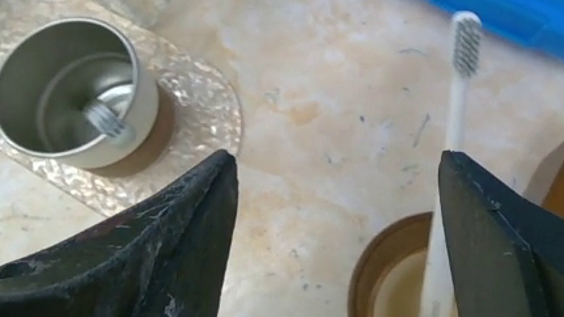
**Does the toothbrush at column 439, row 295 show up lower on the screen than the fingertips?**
yes

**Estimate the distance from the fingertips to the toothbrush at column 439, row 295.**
137 mm

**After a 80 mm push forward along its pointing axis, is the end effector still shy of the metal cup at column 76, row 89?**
yes

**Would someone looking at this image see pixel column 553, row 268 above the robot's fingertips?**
no

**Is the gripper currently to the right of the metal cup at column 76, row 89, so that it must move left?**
yes

